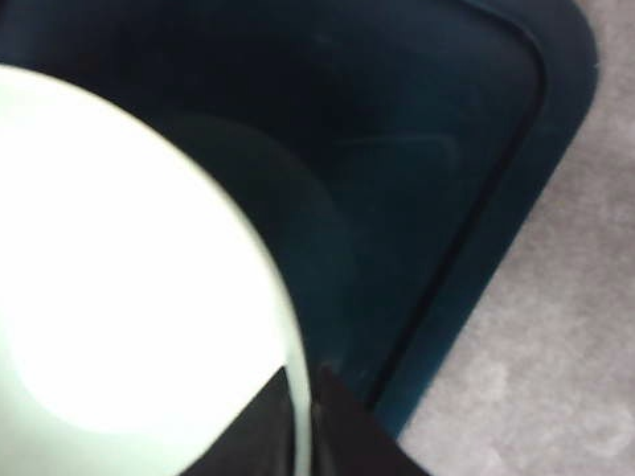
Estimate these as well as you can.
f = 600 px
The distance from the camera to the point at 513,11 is 14.2 centimetres.
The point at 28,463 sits 15.5 centimetres from the camera.
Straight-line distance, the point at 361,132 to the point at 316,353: 6.0 centimetres.
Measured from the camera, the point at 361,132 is 15.4 centimetres away.
